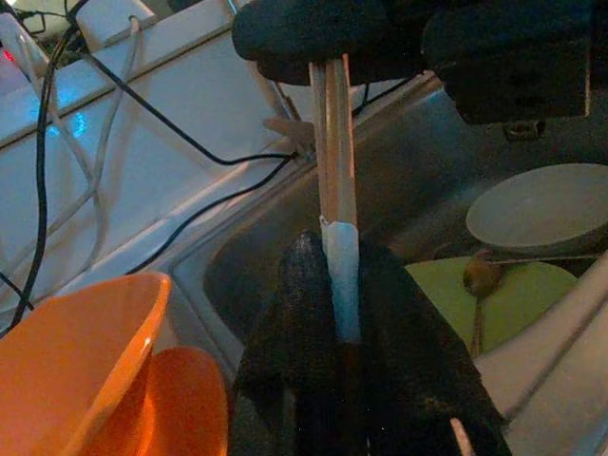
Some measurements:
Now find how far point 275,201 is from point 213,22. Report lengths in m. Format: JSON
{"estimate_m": 0.247}
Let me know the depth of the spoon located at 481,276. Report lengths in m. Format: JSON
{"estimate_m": 0.413}
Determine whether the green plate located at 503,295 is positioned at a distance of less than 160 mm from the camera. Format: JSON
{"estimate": false}
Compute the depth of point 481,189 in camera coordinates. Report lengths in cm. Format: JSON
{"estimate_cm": 55.0}
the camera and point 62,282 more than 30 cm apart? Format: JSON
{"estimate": true}
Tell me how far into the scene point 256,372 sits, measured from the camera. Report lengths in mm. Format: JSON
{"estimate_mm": 61}
